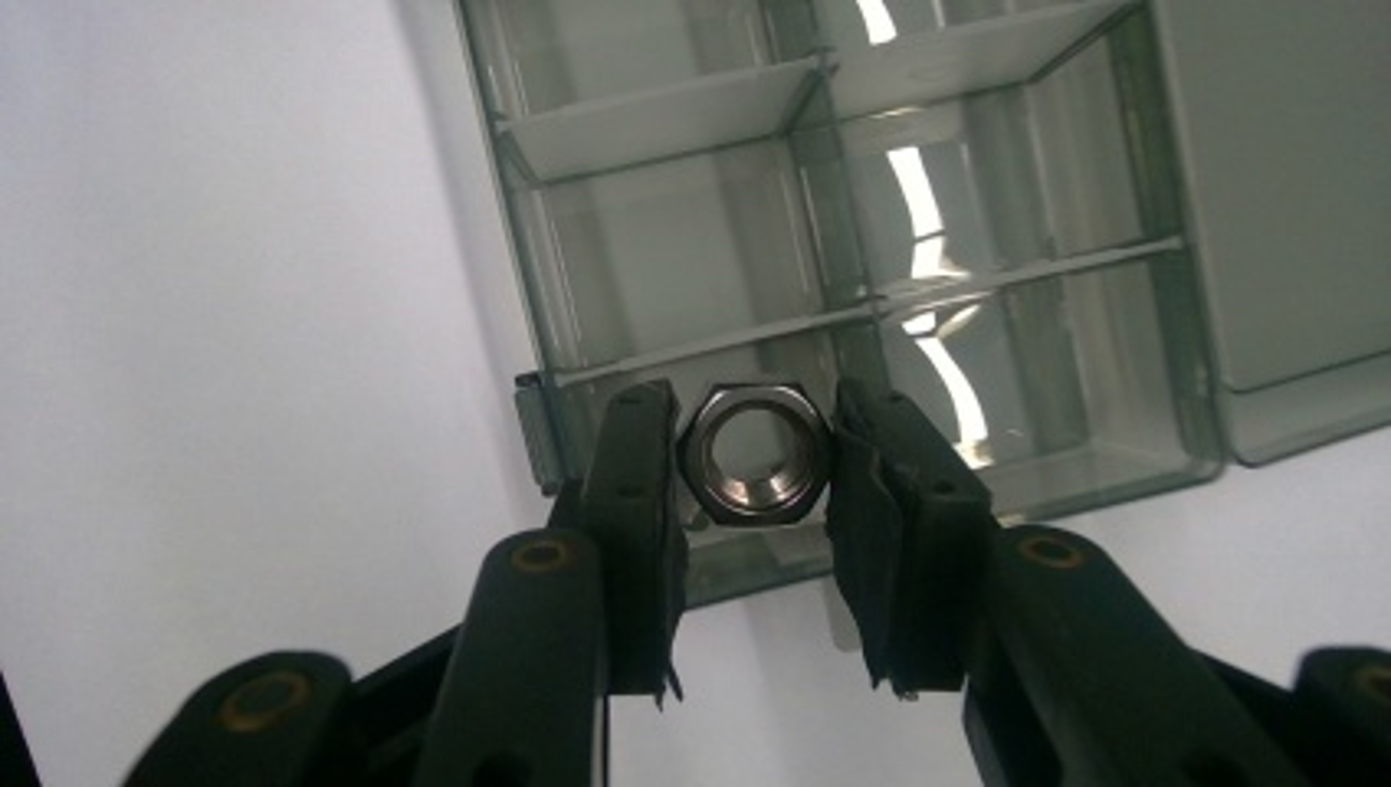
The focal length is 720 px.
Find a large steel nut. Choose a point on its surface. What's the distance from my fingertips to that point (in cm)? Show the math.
Where the fingertips would meet: pixel (750, 434), depth ≈ 11.2 cm
Large steel nut: pixel (769, 500), depth ≈ 8.6 cm
Ahead = object depth − fingertip depth = 8.6 − 11.2 = -2.6 cm
Right of the fingertips ≈ 0.0 cm
Down from the fingertips ≈ 0.6 cm
Distance = √(ahead² + right² + down²) = √((-2.6)² + 0.0² + 0.6²) = 2.7 cm
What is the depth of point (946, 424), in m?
0.183
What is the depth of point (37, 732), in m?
0.174
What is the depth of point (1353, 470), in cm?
19.1
